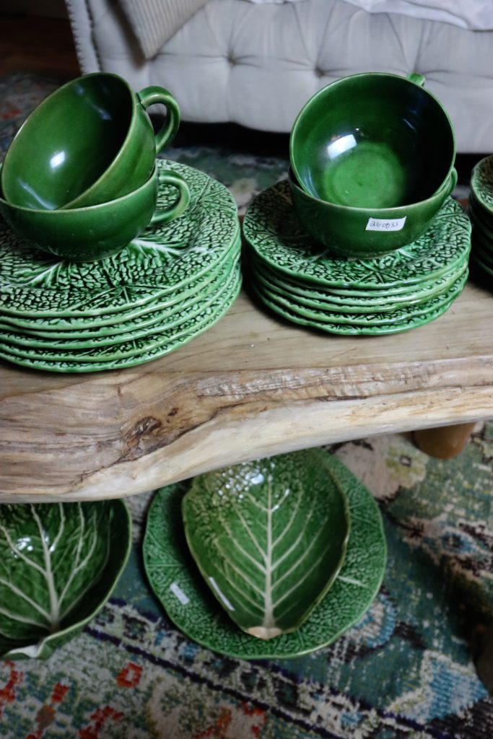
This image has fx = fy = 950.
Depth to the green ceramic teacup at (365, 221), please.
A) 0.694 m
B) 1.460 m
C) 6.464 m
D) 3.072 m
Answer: A) 0.694 m
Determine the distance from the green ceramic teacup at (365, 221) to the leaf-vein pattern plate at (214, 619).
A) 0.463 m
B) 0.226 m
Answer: A) 0.463 m
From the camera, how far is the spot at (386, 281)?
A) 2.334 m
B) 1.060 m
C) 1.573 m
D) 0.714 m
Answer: D) 0.714 m
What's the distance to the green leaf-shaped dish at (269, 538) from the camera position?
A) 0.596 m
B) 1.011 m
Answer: B) 1.011 m
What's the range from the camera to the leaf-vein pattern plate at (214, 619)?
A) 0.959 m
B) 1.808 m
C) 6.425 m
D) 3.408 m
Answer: A) 0.959 m
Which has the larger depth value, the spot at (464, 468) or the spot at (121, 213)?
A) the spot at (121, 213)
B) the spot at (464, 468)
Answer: B) the spot at (464, 468)
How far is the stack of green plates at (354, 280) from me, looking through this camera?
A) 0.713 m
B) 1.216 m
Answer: A) 0.713 m
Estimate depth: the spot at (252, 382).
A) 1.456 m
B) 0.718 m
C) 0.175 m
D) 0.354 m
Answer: B) 0.718 m
